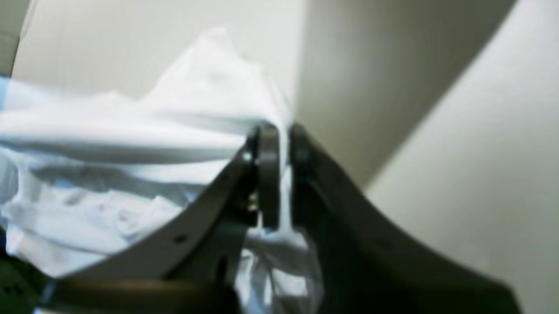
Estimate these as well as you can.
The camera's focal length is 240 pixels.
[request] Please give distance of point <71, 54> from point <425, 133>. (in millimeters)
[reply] 541
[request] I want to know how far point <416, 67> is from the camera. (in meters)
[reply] 0.193
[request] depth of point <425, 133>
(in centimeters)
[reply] 18.8
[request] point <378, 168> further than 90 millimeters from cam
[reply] yes
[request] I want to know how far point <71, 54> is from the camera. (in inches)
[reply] 15.9
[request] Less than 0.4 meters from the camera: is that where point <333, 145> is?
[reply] yes
